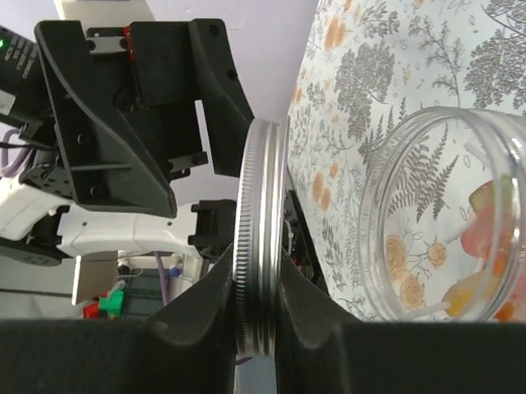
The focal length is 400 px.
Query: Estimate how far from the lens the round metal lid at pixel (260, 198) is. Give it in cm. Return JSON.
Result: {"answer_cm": 11}
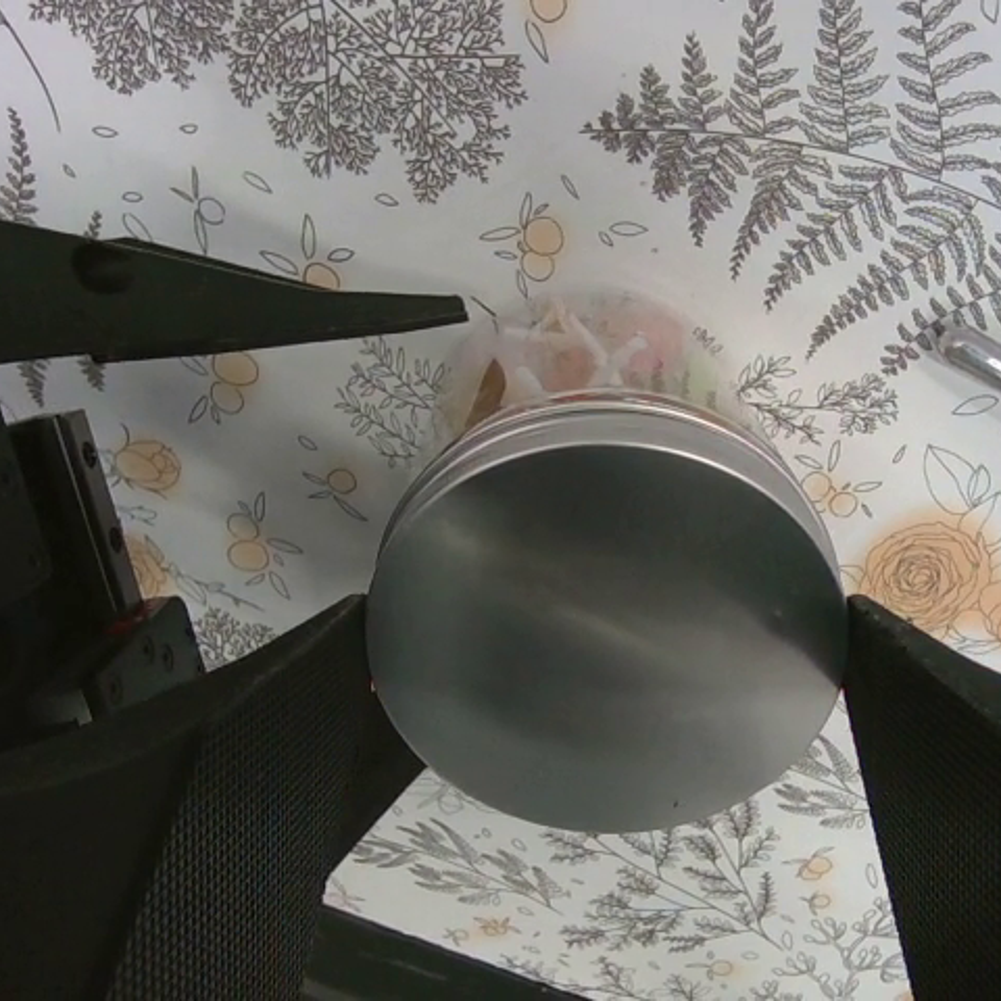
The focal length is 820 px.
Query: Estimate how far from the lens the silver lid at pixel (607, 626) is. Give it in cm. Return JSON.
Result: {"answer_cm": 14}
